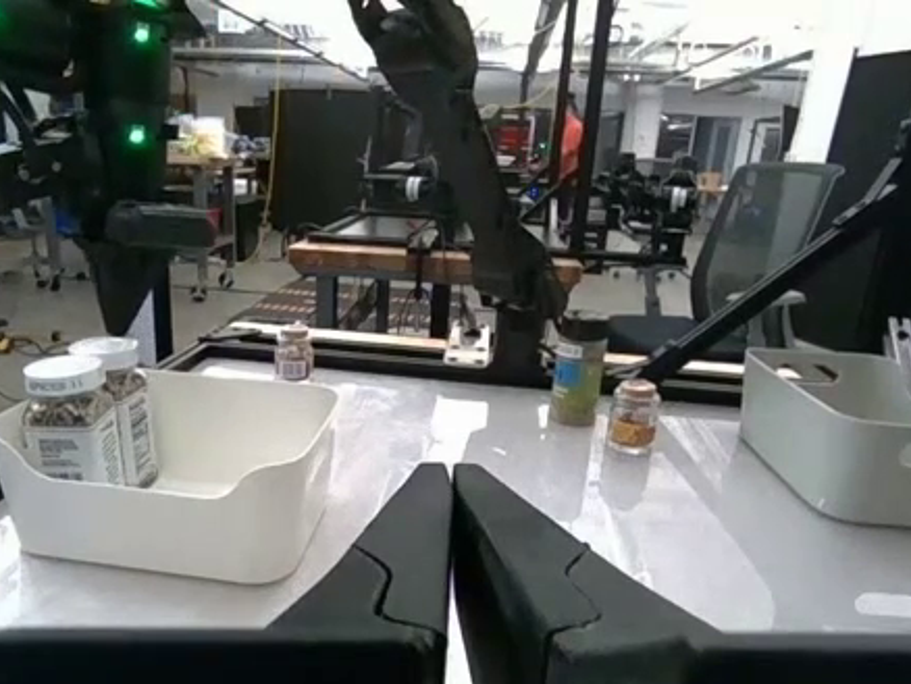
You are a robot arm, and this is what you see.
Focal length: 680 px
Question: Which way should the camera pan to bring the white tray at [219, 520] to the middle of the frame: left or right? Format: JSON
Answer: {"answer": "left"}

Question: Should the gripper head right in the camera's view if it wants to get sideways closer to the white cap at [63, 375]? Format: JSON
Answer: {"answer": "no"}

